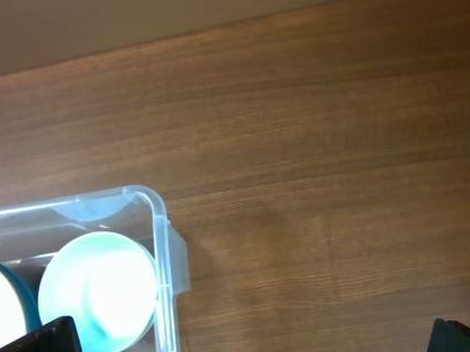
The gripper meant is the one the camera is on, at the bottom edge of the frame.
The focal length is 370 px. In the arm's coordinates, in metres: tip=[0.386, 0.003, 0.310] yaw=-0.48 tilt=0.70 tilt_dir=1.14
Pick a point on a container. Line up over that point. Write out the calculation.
Container: pixel (16, 235)
Spot straight below the gripper: (277, 309)
Gap right in the picture ≈ -0.264 m
Gap up in the picture ≈ 0.072 m
Picture right, in the arm's axes = (cos(yaw), sin(yaw)) = (cos(-0.48), sin(-0.48)) = (0.887, -0.462)
Picture up, in the arm's axes = (-sin(yaw), cos(yaw)) = (0.462, 0.887)
Move = gap right × picture right + gap up × picture up = -0.264 × (0.887, -0.462) + 0.072 × (0.462, 0.887) = (-0.201, 0.186) m
Goal = tip + move = (0.386, 0.003) + (-0.201, 0.186) = (0.185, 0.189) m
Length of the move = √((-0.201)² + 0.186²) = 0.274 m
Lined up to begin with (within 0.02 m)? 0.274 ≥ 0.02, so no
